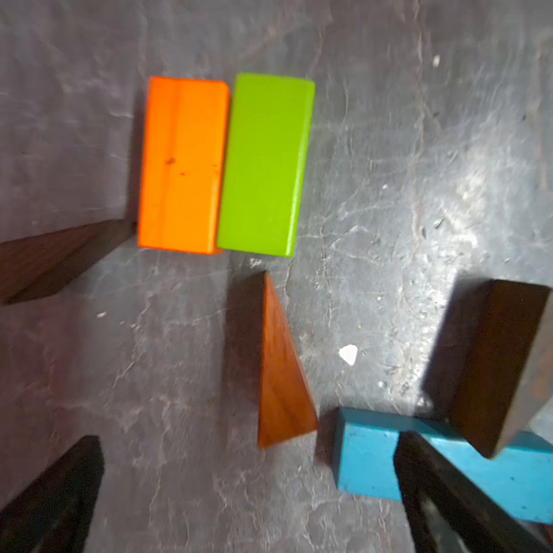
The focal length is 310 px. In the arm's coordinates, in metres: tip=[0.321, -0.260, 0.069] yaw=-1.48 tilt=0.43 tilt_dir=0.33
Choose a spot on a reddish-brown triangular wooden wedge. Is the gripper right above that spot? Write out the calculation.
Reddish-brown triangular wooden wedge: pixel (281, 376)
Where the gripper would land: (256, 407)
Gap right in the image ≈ 0.010 m
Gap up in the image ≈ 0.012 m
Image right, in the arm's axes = (cos(yaw), sin(yaw)) = (cos(-1.48), sin(-1.48)) = (0.091, -0.996)
Image up, in the arm's axes = (-sin(yaw), cos(yaw)) = (0.996, 0.091)
Move = gap right × image right + gap up × image up = 0.010 × (0.091, -0.996) + 0.012 × (0.996, 0.091) = (0.013, -0.009) m
New position = tip + move = (0.321, -0.260) + (0.013, -0.009) = (0.334, -0.269) m
Length of the move = √(0.013² + (-0.009)²) = 0.016 m
Lined up (within 0.02 m)? 0.016 < 0.02, so yes
